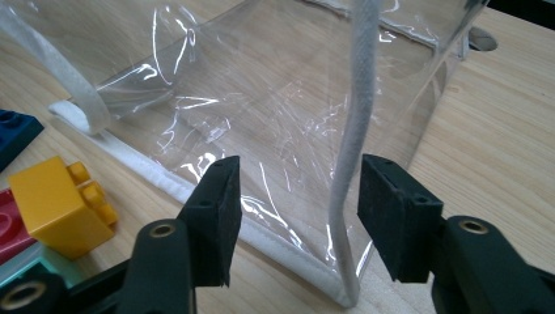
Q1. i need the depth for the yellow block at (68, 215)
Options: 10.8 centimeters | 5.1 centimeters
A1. 10.8 centimeters

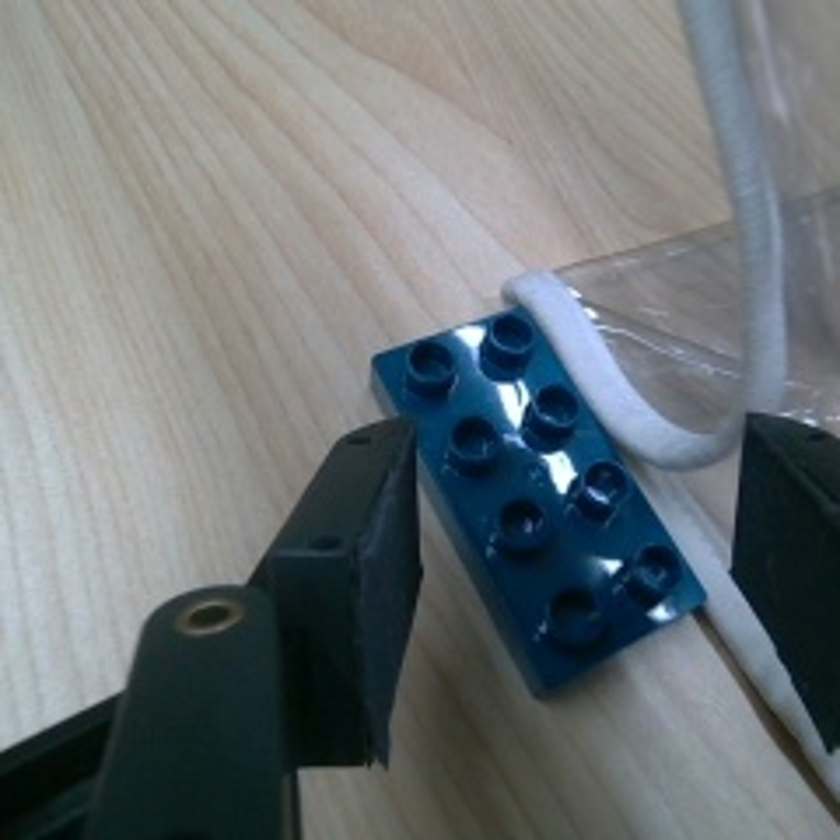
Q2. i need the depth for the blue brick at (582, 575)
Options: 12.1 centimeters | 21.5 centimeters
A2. 12.1 centimeters

